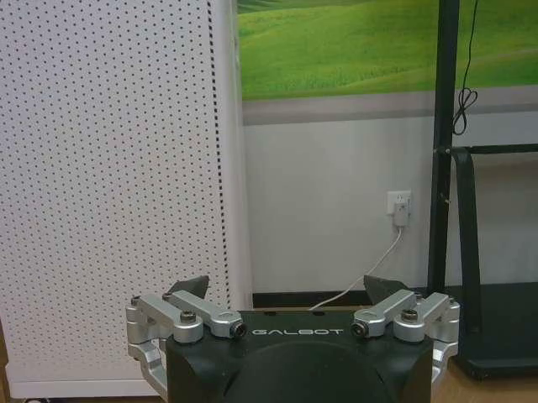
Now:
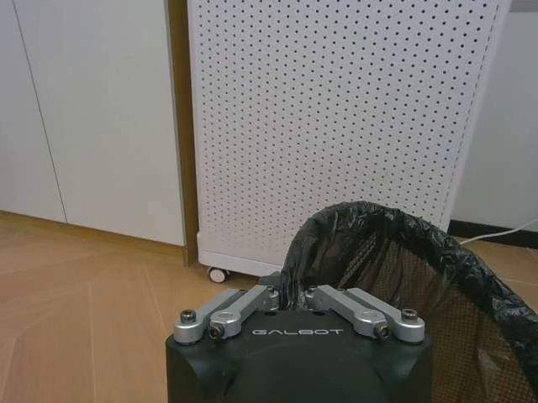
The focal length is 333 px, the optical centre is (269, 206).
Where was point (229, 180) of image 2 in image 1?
[32, 302]
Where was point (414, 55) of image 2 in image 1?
[168, 177]
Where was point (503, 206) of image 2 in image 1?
[332, 272]
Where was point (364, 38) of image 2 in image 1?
[126, 167]
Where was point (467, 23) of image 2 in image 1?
[200, 151]
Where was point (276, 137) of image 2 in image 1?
[70, 255]
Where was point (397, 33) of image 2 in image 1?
[150, 161]
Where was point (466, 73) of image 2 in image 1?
[211, 187]
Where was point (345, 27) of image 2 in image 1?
[109, 160]
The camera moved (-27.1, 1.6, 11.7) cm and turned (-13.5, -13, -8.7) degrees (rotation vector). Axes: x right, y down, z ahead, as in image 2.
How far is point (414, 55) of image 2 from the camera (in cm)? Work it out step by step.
In image 1: (168, 177)
Lens distortion: small
Corrected for the turn = (168, 177) rotated by (13.5, 13, 8.7) degrees = (255, 88)
Parallax in x = 255 - 414 = -159 px
Pixels from centre = 255 - 269 = -14 px
Depth = (focal length × move right - pixels from centre × move ahead) / parallax = (333 × (-27.1) - (-14) × 11.7) / (-159) = (-9024.3 - (-163.8)) / (-159) = -8860.5 / (-159) = 55.7 cm
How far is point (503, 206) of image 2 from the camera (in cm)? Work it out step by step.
In image 1: (332, 272)
Lens distortion: small
Corrected for the turn = (332, 272) rotated by (13.5, 13, 8.7) degrees = (407, 210)
Parallax in x = 407 - 503 = -96 px
Pixels from centre = 407 - 269 = 138 px
Depth = (focal length × move right - pixels from centre × move ahead) / parallax = (333 × (-27.1) - 138 × 11.7) / (-96) = (-9024.3 - 1614.6) / (-96) = -10638.9 / (-96) = 110.8 cm
